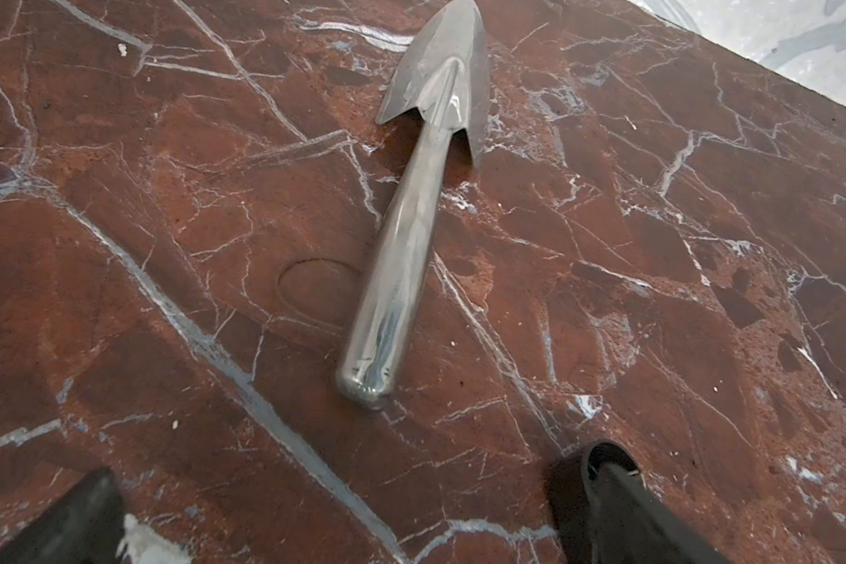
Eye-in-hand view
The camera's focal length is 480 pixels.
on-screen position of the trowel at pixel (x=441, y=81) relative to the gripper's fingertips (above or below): above
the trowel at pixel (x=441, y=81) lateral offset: 5 cm to the right
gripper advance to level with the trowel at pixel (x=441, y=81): 21 cm
